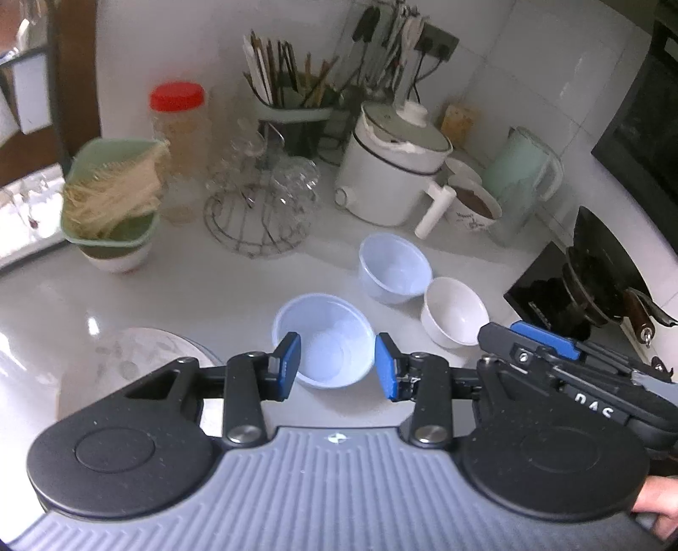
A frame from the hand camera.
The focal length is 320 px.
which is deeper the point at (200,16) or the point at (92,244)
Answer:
the point at (200,16)
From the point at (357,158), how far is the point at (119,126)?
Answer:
about 0.416 m
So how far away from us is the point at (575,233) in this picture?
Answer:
about 0.604 m
